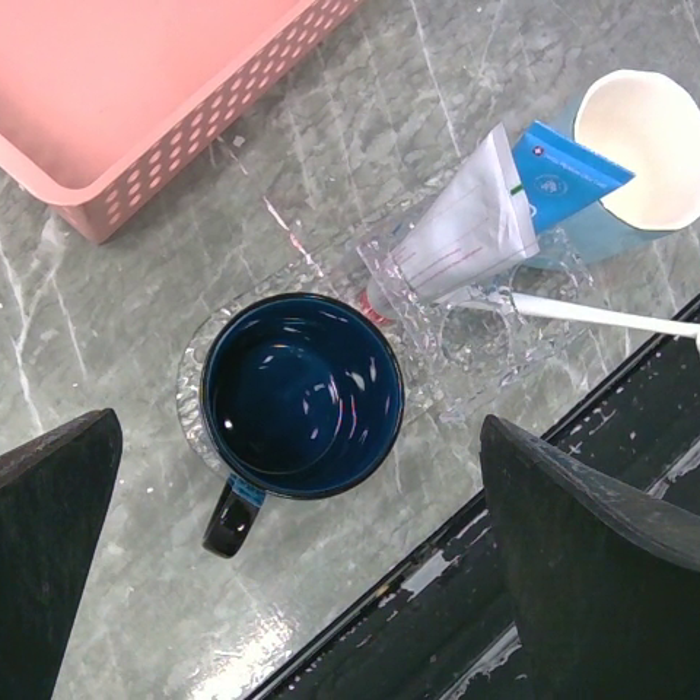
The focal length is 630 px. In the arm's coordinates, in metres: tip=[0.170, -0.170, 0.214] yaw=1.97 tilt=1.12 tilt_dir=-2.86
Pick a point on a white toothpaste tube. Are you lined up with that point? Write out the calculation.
White toothpaste tube: at (465, 226)
Spot straight below the gripper: (239, 454)
Error right in the picture: about 0.079 m
Error up in the picture: about 0.088 m
Picture right, in the arm's axes = (cos(yaw), sin(yaw)) = (cos(1.97), sin(1.97)) = (-0.389, 0.921)
Picture up, in the arm's axes = (-sin(yaw), cos(yaw)) = (-0.921, -0.389)
Move = error right * picture right + error up * picture up = 0.079 * (-0.389, 0.921) + 0.088 * (-0.921, -0.389) = (-0.112, 0.039) m
New position = tip + move = (0.170, -0.170) + (-0.112, 0.039) = (0.058, -0.131) m
Distance to move = sqrt((-0.112)^2 + 0.039^2) = 0.119 m
Lined up (within 0.02 m)? 0.119 >= 0.02, so no
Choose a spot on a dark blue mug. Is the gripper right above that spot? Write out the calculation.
Dark blue mug: at (302, 394)
Spot straight below the gripper: (239, 454)
Error right in the picture: about 0.041 m
Error up in the picture: about 0.037 m
Picture right, in the arm's axes = (cos(yaw), sin(yaw)) = (cos(1.97), sin(1.97)) = (-0.389, 0.921)
Picture up, in the arm's axes = (-sin(yaw), cos(yaw)) = (-0.921, -0.389)
Move = error right * picture right + error up * picture up = 0.041 * (-0.389, 0.921) + 0.037 * (-0.921, -0.389) = (-0.050, 0.023) m
New position = tip + move = (0.170, -0.170) + (-0.050, 0.023) = (0.120, -0.147) m
Distance to move = sqrt((-0.050)^2 + 0.023^2) = 0.055 m
Lined up (within 0.02 m)? 0.055 >= 0.02, so no
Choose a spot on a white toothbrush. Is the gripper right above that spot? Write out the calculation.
White toothbrush: at (611, 315)
Spot straight below the gripper: (239, 454)
Error right in the picture: about 0.169 m
Error up in the picture: about 0.068 m
Picture right, in the arm's axes = (cos(yaw), sin(yaw)) = (cos(1.97), sin(1.97)) = (-0.389, 0.921)
Picture up, in the arm's axes = (-sin(yaw), cos(yaw)) = (-0.921, -0.389)
Move = error right * picture right + error up * picture up = 0.169 * (-0.389, 0.921) + 0.068 * (-0.921, -0.389) = (-0.128, 0.129) m
New position = tip + move = (0.170, -0.170) + (-0.128, 0.129) = (0.042, -0.041) m
Distance to move = sqrt((-0.128)^2 + 0.129^2) = 0.182 m
Lined up (within 0.02 m)? 0.182 >= 0.02, so no
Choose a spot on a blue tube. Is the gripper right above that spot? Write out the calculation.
Blue tube: at (568, 164)
Spot straight below the gripper: (239, 454)
Error right in the picture: about 0.117 m
Error up in the picture: about 0.112 m
Picture right, in the arm's axes = (cos(yaw), sin(yaw)) = (cos(1.97), sin(1.97)) = (-0.389, 0.921)
Picture up, in the arm's axes = (-sin(yaw), cos(yaw)) = (-0.921, -0.389)
Move = error right * picture right + error up * picture up = 0.117 * (-0.389, 0.921) + 0.112 * (-0.921, -0.389) = (-0.149, 0.064) m
New position = tip + move = (0.170, -0.170) + (-0.149, 0.064) = (0.021, -0.106) m
Distance to move = sqrt((-0.149)^2 + 0.064^2) = 0.162 m
Lined up (within 0.02 m)? 0.162 >= 0.02, so no
